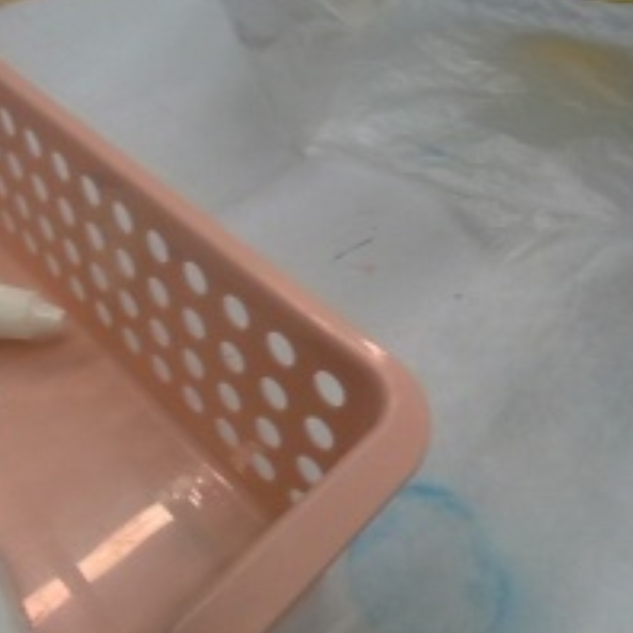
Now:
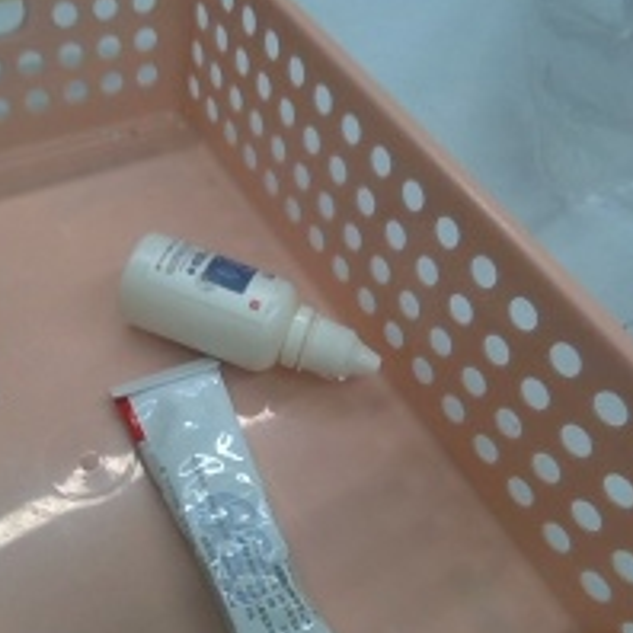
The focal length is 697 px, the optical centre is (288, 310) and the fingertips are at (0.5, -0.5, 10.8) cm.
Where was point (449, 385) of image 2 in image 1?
[121, 318]
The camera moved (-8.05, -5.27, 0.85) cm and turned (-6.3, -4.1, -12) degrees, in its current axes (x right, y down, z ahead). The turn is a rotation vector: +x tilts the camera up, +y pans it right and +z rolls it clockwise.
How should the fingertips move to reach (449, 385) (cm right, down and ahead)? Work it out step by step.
In image 1: (121, 318)
Lens distortion: small
With the camera's turn undone = (121, 318) rotated by (6.3, 4.1, 12) degrees = (182, 213)
Disparity in x = 182 - 449 = -267 px
Pixels from centre = 182 - 288 = -106 px
Depth = (focal length × move right - pixels from centre × move ahead) / disparity = (697 × (-8.05) - (-106) × 0.85) / (-267) = (-5610.85 - (-90.1)) / (-267) = -5520.75 / (-267) = 20.7 cm
Right of the camera = (x - centre x) × depth / focal length = (449 - 288) × 20.7 / 697 = 4.8 cm
Down from the camera = (y - centre y) × depth / focal length = (385 - 310) × 20.7 / 697 = 2.2 cm
Offset = (right, down, depth) - fingertips = (4.8, 2.2, 20.7) - (0.5, -0.5, 10.8) = (4.3, 2.7, 9.9) cm
Would the fingertips close on that exact spot? no
